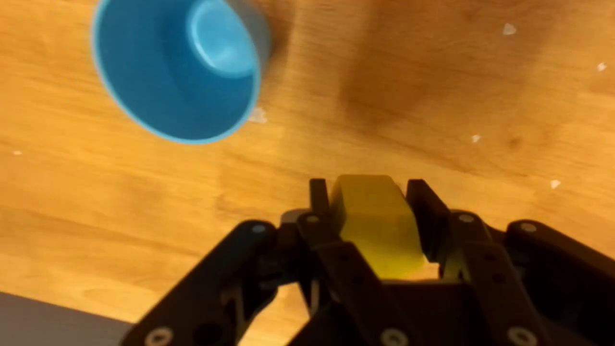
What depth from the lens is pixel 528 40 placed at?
216 millimetres

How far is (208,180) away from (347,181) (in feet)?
0.555

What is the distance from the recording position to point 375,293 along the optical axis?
0.271 feet

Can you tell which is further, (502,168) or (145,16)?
(502,168)

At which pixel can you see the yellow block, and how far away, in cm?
(379, 226), 13.7 cm

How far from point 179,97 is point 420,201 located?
0.503ft

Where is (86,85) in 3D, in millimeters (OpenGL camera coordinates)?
(-169, 68, -269)

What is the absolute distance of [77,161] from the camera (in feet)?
1.005

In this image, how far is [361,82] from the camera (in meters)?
0.241

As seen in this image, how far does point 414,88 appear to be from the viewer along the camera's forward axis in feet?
0.784

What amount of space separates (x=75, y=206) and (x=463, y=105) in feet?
1.137

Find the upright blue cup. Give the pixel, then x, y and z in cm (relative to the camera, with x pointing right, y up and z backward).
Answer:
(161,81), at (-8.7, 5.5, -21.0)

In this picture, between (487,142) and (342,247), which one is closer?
(342,247)

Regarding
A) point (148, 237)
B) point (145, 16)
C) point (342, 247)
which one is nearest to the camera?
point (342, 247)

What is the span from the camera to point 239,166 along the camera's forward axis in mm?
286

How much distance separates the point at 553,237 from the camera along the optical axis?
11.6 centimetres

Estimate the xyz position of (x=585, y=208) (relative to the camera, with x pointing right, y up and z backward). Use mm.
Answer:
(209, -26, -266)

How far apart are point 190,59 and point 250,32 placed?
7.9cm

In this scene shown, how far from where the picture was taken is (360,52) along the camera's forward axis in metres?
0.232
